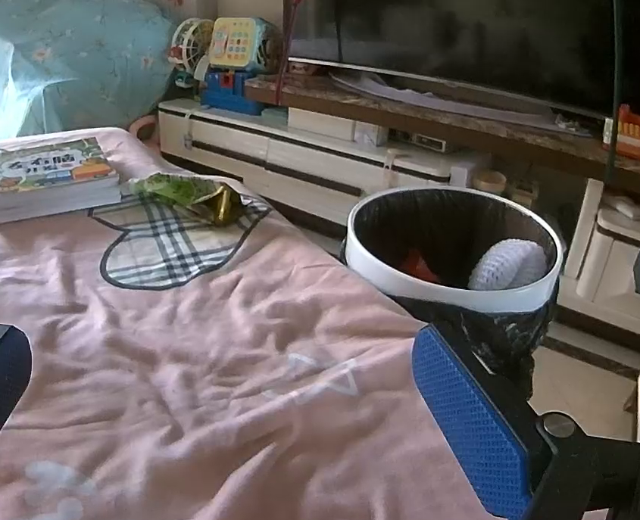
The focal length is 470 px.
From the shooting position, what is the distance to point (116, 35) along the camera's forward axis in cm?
155.8

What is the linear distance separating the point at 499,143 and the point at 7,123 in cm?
168.0

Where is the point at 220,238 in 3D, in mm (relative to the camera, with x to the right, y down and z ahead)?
(-89, -19, 409)

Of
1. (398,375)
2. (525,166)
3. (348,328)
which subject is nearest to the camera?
(398,375)

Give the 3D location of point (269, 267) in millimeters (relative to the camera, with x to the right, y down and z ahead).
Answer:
(-41, 6, 374)

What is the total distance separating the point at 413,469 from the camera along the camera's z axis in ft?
0.72

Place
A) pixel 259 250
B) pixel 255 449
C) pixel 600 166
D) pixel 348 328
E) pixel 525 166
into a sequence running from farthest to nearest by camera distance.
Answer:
pixel 525 166 → pixel 600 166 → pixel 259 250 → pixel 348 328 → pixel 255 449

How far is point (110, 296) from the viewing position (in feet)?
1.06

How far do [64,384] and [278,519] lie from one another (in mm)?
147

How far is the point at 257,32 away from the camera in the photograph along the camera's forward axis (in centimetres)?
147.6

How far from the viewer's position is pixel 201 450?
0.709ft

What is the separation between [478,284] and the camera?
1.354ft

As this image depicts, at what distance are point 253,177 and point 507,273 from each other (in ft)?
3.99

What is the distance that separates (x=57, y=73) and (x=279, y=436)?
1.69 m

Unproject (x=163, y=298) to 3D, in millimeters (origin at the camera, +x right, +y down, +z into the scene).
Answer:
(-113, 30, 330)

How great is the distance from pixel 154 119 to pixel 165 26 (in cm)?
39.9

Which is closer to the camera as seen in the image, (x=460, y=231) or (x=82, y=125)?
(x=460, y=231)

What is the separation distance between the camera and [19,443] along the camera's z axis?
0.19 metres

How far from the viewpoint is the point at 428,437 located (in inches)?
9.30

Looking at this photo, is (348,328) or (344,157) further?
(344,157)

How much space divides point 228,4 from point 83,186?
164.1 cm

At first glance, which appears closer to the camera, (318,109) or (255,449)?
(255,449)

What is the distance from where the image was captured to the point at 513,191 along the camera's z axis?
1153 mm
